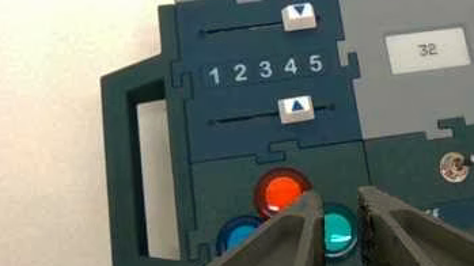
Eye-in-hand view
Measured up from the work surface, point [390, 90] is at 8.1 centimeters.
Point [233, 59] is 8.0 centimeters above the work surface.
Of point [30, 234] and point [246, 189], point [30, 234] is lower.
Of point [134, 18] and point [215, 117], point [134, 18] is lower.
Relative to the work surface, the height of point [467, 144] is 8.2 centimeters.
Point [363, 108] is 8.1 centimeters above the work surface.
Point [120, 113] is 7.6 centimeters above the work surface.
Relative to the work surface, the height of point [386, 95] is 8.1 centimeters.
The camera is 41.3 centimeters above the work surface.
